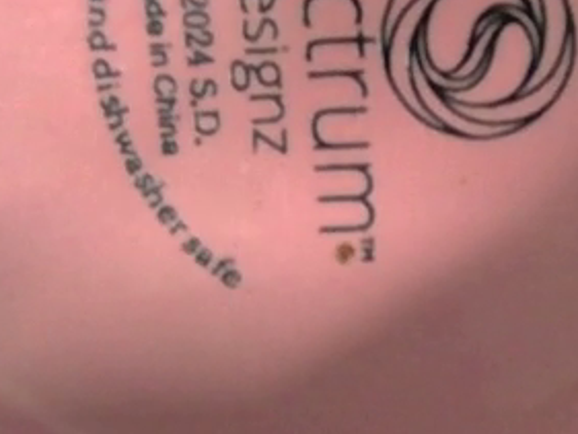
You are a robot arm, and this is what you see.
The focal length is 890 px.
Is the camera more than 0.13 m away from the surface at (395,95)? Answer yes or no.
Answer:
No.
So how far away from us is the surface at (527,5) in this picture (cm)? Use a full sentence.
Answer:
From where the picture was taken, the surface at (527,5) is about 6.0 cm away.
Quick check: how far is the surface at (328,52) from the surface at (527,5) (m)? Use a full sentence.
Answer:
A string stretched from the surface at (328,52) to the surface at (527,5) would measure 0.014 m.
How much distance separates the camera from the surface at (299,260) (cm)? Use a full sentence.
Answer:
The estimated depth of the surface at (299,260) from the camera is 6.6 cm.
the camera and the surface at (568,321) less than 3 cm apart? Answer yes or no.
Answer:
No.
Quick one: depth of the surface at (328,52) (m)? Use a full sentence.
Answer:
The surface at (328,52) lies at roughly 0.062 m from the camera.
